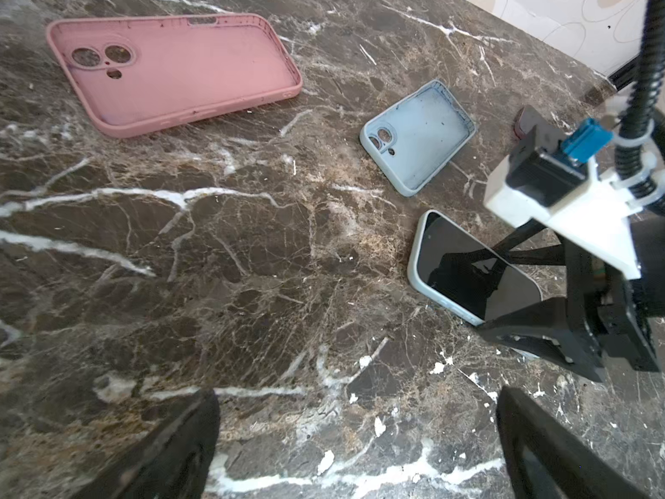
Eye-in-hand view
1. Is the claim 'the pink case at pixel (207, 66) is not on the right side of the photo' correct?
yes
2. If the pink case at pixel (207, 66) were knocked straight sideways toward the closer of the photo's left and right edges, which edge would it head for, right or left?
left
